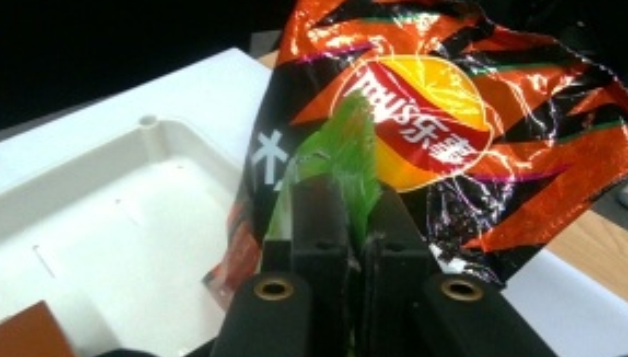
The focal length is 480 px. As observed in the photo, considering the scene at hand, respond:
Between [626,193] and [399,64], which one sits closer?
[399,64]

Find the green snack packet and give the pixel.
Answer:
(338, 152)

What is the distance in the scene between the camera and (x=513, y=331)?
0.206 feet

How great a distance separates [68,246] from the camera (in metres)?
0.32

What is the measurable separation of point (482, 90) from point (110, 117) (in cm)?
34.8

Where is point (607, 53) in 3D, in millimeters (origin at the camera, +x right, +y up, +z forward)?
(921, 392, 1546)

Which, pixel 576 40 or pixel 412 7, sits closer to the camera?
pixel 412 7

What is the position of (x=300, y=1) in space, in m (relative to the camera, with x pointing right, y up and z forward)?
(-0.006, 0.076, 0.206)

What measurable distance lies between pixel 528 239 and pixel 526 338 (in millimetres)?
108

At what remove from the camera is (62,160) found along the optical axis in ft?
1.07

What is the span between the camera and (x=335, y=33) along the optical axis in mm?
195

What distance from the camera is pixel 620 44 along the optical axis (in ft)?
4.81

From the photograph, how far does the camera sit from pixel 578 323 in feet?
0.97

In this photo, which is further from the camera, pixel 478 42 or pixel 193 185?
pixel 193 185

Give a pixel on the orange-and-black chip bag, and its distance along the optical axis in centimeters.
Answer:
(486, 119), 17.5 centimeters

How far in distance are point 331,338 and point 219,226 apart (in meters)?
0.27

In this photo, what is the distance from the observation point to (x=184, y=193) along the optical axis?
357 millimetres

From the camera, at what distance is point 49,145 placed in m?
0.39

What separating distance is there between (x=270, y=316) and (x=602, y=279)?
35.6 centimetres
